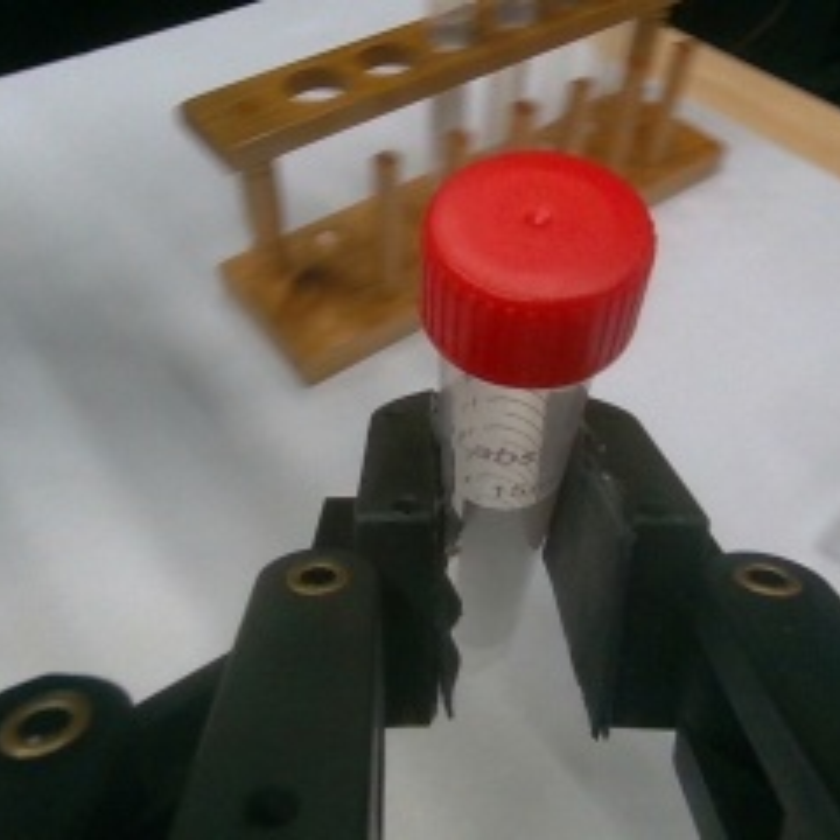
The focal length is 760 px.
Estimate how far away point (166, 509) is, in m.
0.25
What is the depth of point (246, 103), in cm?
25.0
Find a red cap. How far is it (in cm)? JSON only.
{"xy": [540, 232], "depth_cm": 5.6}
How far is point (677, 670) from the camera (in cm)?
7.6
